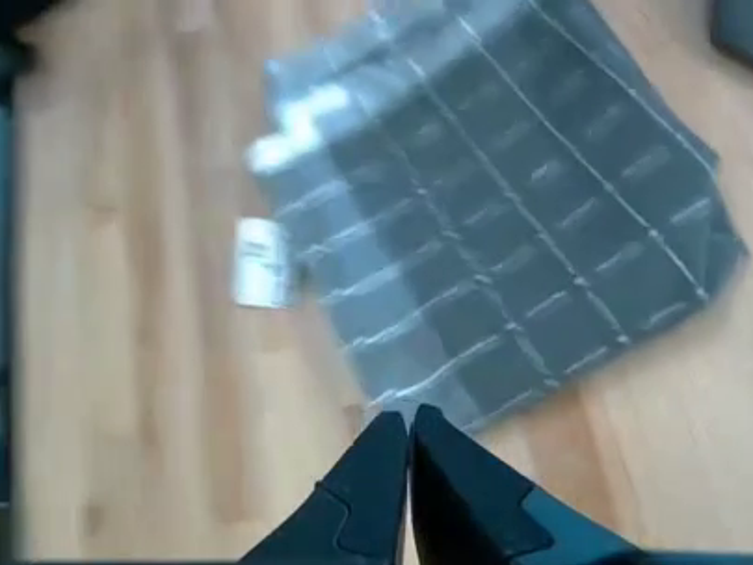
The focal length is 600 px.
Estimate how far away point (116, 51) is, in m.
0.468
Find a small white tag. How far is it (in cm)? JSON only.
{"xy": [261, 249], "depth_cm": 36.6}
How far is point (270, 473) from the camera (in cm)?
32.5
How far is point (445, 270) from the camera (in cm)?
31.8
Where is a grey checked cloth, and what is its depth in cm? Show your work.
Pixel: (484, 168)
Endpoints: (313, 279), (660, 100)
Size in the image = sqrt((660 - 313)^2 + (279 - 100)^2) = 390 px
Real size ≈ 20.2 cm
Distance from the camera = focal length * real size / size in the image = 600 * 20.2 / 390 = 31.1 cm
